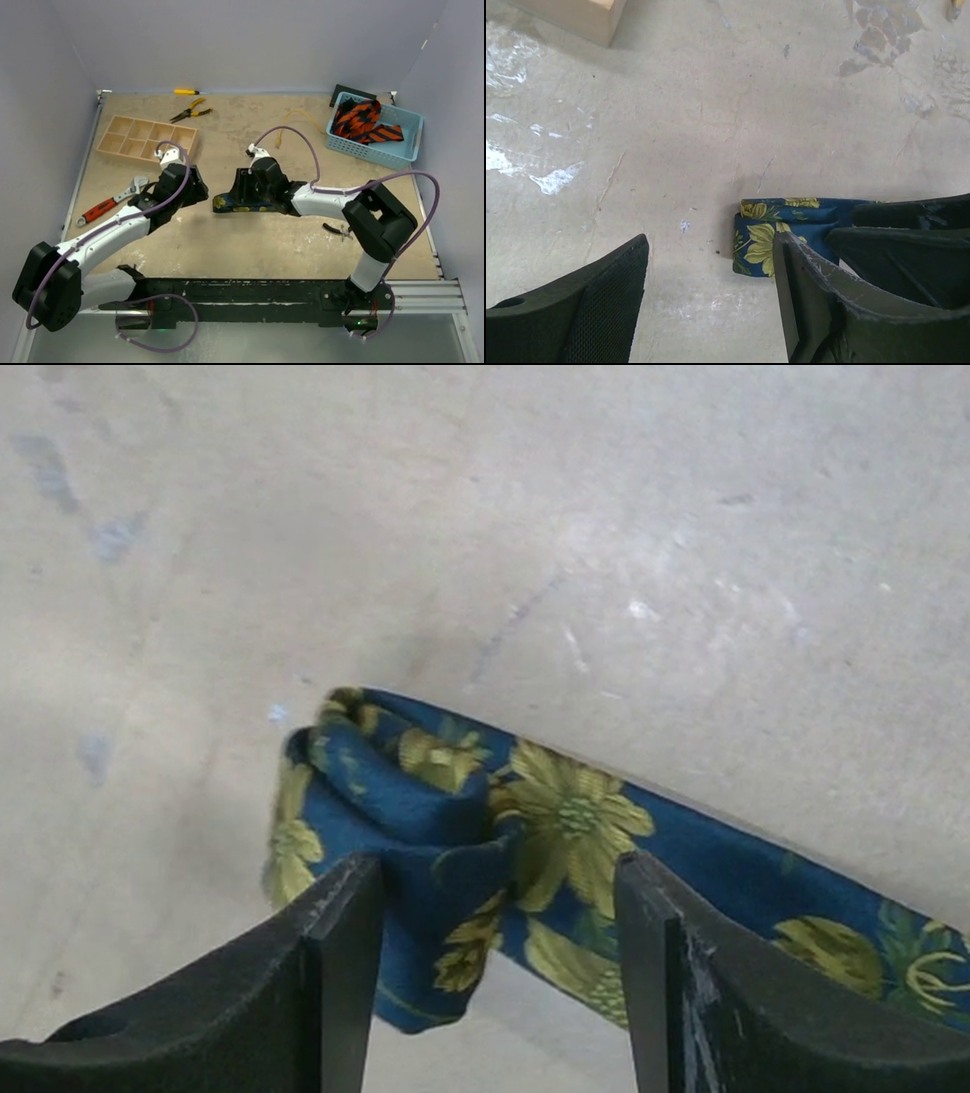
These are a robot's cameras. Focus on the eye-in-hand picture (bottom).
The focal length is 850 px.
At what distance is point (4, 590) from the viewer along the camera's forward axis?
30.2 cm

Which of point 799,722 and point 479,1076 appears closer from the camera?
point 799,722

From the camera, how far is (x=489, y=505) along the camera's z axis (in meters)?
0.20

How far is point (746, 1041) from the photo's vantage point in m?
0.07

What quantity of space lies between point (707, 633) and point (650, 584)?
0.02 metres

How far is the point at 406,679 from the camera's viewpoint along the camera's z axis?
0.21 metres

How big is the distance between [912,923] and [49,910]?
0.916ft

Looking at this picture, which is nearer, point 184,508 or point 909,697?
point 909,697

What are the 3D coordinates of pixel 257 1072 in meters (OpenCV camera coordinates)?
(-0.020, 0.030, 0.073)

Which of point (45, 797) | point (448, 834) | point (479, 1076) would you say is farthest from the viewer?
point (45, 797)

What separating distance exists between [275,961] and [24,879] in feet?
0.86

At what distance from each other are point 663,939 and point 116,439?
0.788ft

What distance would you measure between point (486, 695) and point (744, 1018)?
133 millimetres

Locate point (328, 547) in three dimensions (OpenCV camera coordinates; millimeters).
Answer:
(-40, -47, 224)

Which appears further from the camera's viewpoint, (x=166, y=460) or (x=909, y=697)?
(x=166, y=460)

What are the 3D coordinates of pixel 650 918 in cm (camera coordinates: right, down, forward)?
(2.2, 2.5, 11.2)

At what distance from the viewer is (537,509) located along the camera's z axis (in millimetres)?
192

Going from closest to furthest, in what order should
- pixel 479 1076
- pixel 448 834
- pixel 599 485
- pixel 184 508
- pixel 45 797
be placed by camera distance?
pixel 448 834, pixel 599 485, pixel 479 1076, pixel 184 508, pixel 45 797

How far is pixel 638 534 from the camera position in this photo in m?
0.18

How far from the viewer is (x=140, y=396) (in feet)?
0.85

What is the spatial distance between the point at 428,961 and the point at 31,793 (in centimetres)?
21.4

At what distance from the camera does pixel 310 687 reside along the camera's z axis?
0.23m

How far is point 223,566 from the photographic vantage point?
0.24 meters
